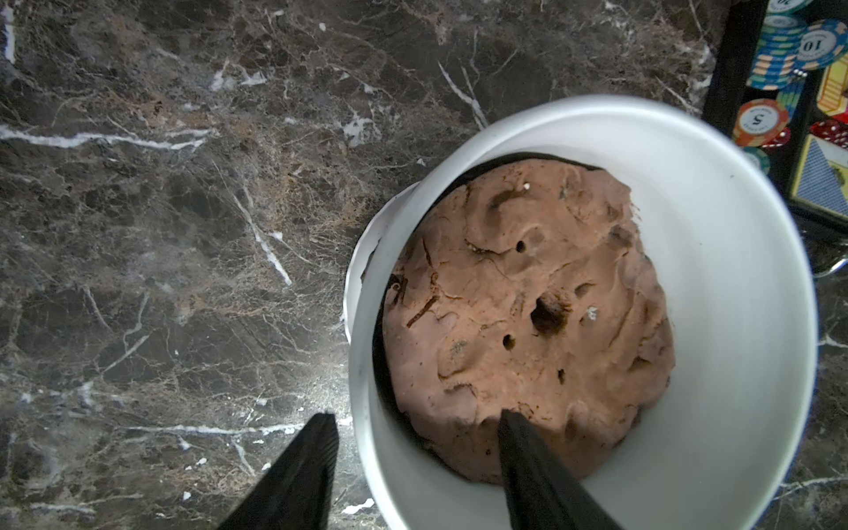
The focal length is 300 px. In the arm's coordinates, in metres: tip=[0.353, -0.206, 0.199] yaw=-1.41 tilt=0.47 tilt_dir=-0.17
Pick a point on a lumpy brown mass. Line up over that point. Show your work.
Lumpy brown mass: at (525, 321)
Going straight down, the gripper lands at: (385, 309)
Error right in the picture ≈ 0.067 m
Error up in the picture ≈ 0.018 m, ignoring height (the point only appears below the landing spot because of the viewpoint)
Picture right, in the arm's axes = (cos(yaw), sin(yaw)) = (cos(-1.41), sin(-1.41)) = (0.160, -0.987)
Picture up, in the arm's axes = (-sin(yaw), cos(yaw)) = (0.987, 0.160)
Move = error right × picture right + error up × picture up = 0.067 × (0.160, -0.987) + 0.018 × (0.987, 0.160) = (0.028, -0.063) m
New position = tip + move = (0.353, -0.206) + (0.028, -0.063) = (0.381, -0.269) m
Distance to move = √(0.028² + (-0.063)²) = 0.069 m
Lined up already (within 0.02 m)? 0.069 ≥ 0.02, so no
